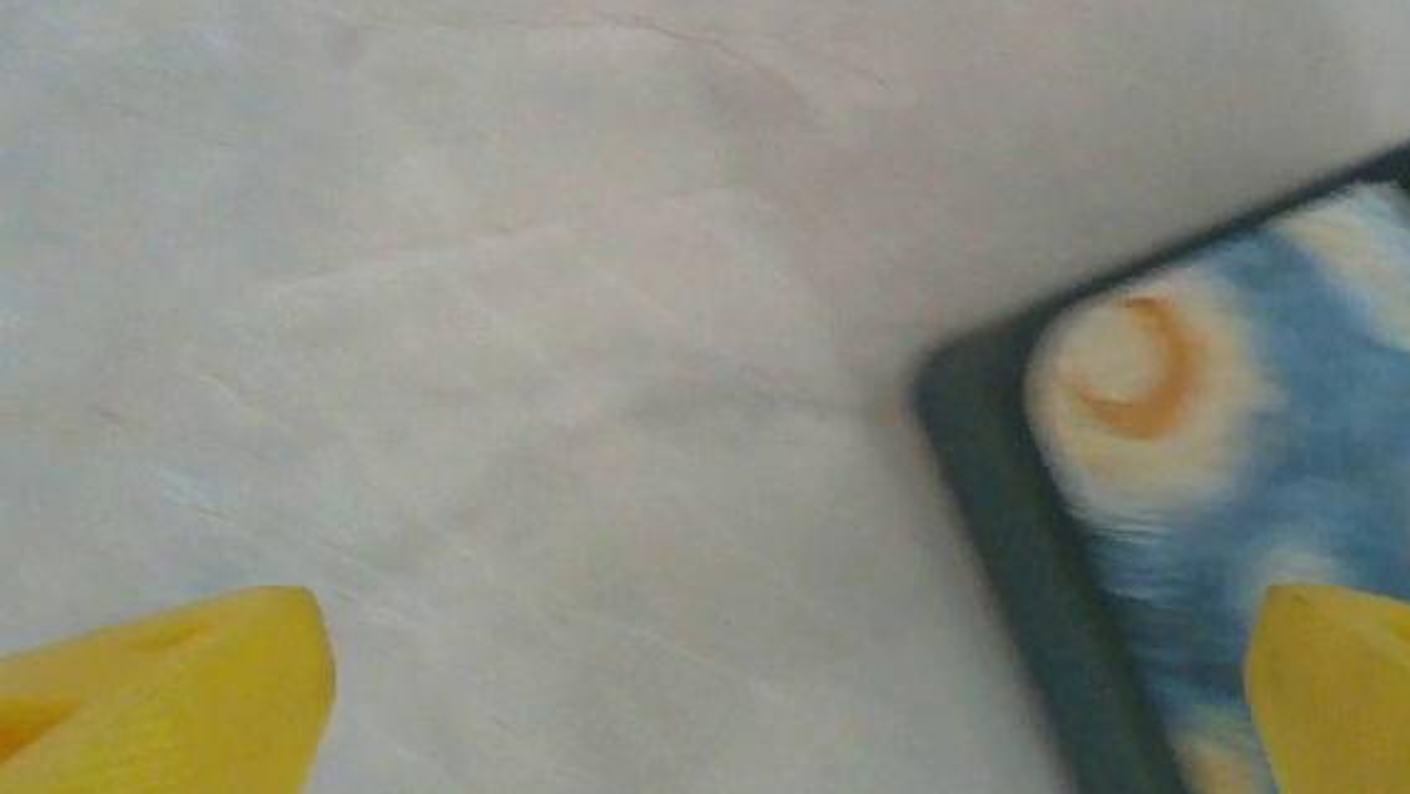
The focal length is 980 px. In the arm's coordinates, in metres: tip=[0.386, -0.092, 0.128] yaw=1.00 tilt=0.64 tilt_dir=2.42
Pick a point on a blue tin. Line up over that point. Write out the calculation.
Blue tin: pixel (1294, 418)
Spot straight below the gripper: (724, 538)
Error right in the image ≈ 0.074 m
Error up in the image ≈ 0.021 m
Image right, in the arm's axes = (cos(yaw), sin(yaw)) = (cos(1.00), sin(1.00)) = (0.540, 0.841)
Image up, in the arm's axes = (-sin(yaw), cos(yaw)) = (-0.841, 0.540)
Move = error right × image right + error up × image up = 0.074 × (0.540, 0.841) + 0.021 × (-0.841, 0.540) = (0.022, 0.074) m
New position = tip + move = (0.386, -0.092) + (0.022, 0.074) = (0.408, -0.018) m
Length of the move = √(0.022² + 0.074²) = 0.077 m
Lined up to begin with (within 0.02 m)? 0.077 ≥ 0.02, so no
